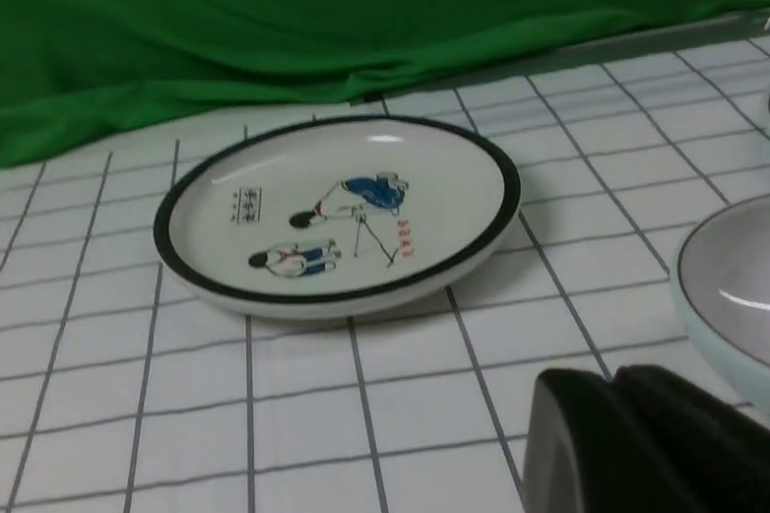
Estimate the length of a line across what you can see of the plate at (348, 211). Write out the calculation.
Actual size: about 18.2 cm
Opposite edges: (156, 245), (520, 189)
Size in the image = sqrt((520 - 156)^2 + (245 - 189)^2) = 368 px
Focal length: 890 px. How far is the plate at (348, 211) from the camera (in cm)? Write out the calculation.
Distance = focal length * actual size / size in the image = 890 * 18.2 / 368 = 44.0 cm
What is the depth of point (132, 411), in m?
0.379
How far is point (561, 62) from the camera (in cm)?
60.4
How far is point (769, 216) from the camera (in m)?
0.367
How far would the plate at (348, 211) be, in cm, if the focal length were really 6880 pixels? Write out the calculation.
Distance = focal length * actual size / size in the image = 6880 * 18.2 / 368 = 340.3 cm
